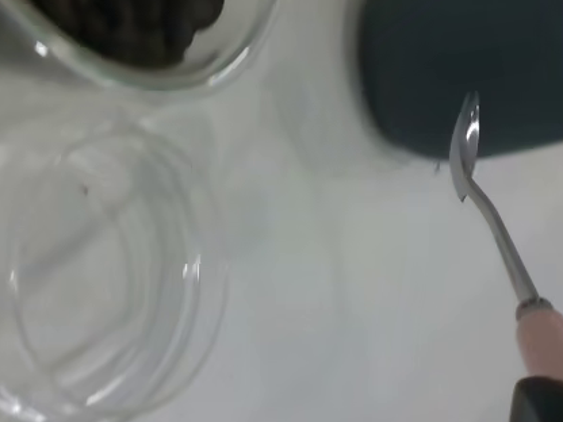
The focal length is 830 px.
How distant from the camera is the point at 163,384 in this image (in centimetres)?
25.5

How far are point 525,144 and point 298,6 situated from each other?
10.5 cm

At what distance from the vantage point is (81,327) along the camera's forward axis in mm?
230

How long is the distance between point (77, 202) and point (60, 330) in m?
0.036

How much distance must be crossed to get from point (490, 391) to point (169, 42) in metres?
0.364

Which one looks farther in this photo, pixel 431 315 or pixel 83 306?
pixel 431 315

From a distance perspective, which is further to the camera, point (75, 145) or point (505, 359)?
point (505, 359)

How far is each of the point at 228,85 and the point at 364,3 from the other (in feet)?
0.336

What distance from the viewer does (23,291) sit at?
215 mm

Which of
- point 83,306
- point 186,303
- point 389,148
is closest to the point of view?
point 83,306

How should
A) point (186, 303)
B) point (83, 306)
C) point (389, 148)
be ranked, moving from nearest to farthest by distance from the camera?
point (83, 306), point (186, 303), point (389, 148)

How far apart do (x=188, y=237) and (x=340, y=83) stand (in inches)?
4.43

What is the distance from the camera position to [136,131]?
0.250 m

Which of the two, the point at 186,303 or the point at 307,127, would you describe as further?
the point at 307,127

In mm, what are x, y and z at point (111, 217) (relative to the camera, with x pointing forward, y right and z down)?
(240, -49, 2)

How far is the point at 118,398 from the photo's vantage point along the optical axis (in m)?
0.240

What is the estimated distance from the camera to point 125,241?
0.801 ft

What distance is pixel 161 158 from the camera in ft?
0.846

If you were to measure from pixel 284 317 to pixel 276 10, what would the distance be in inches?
4.46

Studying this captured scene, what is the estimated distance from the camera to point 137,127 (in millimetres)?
250

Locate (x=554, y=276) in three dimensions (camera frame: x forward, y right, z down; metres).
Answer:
(0.560, 0.184, 0.045)

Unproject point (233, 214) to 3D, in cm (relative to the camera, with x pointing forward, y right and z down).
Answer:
(28.6, -1.7, 0.1)

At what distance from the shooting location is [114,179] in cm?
24.2
